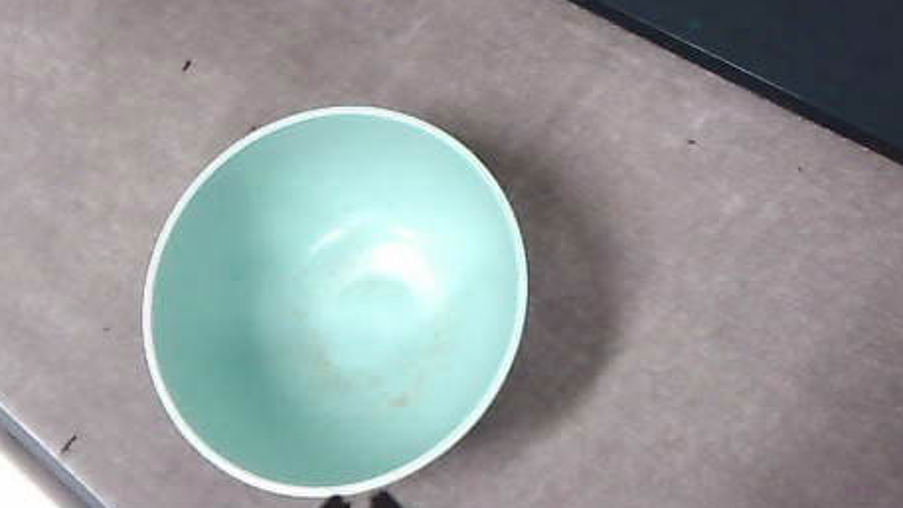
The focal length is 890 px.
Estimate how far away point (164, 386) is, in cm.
27.0
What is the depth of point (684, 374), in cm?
28.5
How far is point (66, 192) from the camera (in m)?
0.369
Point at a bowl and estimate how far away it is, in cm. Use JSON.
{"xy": [336, 299], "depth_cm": 32.0}
